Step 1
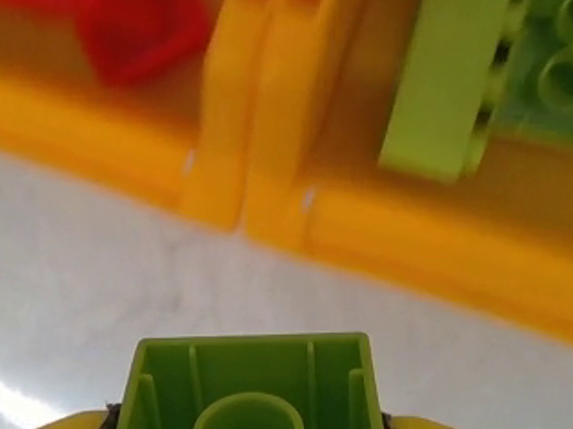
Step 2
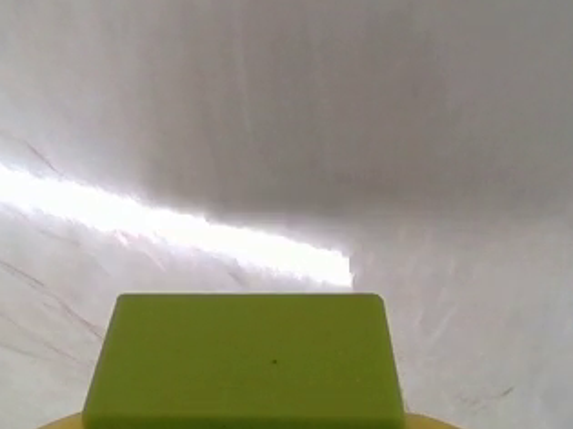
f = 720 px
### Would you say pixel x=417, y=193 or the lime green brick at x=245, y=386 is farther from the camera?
pixel x=417, y=193

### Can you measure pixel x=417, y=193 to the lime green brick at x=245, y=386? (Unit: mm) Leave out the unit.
61

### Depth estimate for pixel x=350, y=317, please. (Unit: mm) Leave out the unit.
87

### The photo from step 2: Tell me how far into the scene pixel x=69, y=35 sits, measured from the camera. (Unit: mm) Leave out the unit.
114

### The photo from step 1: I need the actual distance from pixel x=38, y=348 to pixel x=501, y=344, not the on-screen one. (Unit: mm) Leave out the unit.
143

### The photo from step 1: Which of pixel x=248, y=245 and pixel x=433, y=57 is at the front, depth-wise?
pixel x=433, y=57

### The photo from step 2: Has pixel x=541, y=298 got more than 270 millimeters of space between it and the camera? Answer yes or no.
No.

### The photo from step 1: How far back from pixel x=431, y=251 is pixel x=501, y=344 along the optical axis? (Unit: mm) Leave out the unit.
42

